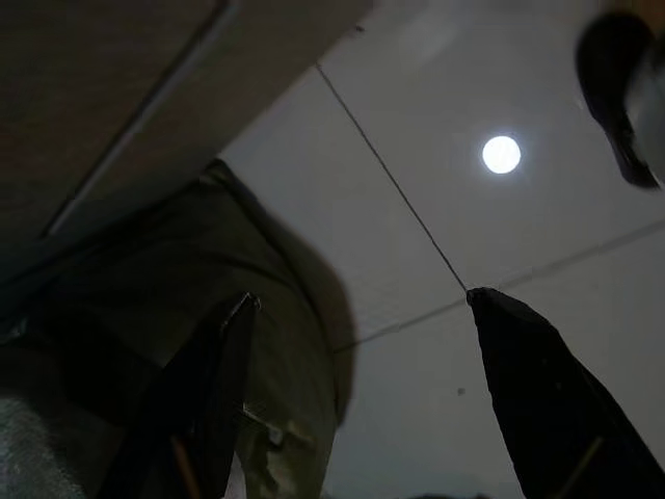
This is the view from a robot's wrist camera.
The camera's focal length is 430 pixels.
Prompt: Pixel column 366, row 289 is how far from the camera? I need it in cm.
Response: 65.3

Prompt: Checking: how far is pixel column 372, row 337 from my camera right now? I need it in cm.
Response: 68.2

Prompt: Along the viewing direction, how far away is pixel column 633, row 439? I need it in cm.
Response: 6.6

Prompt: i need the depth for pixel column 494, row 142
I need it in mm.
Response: 539

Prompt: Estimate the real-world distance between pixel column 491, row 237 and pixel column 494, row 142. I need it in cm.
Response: 12.9

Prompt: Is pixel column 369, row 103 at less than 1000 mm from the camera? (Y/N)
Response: Y

